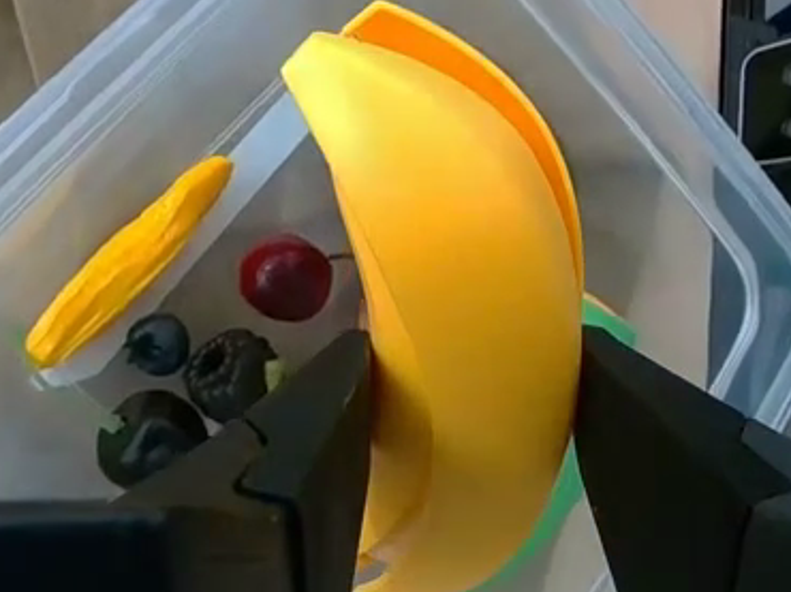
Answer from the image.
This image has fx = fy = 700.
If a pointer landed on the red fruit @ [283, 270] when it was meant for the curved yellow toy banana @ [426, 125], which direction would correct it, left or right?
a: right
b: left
a
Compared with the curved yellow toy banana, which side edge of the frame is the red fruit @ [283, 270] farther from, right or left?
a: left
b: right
b
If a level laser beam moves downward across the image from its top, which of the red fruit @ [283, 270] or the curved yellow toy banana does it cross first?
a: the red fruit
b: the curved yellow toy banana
b
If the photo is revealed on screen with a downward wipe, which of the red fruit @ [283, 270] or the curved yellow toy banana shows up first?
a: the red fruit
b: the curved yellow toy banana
b
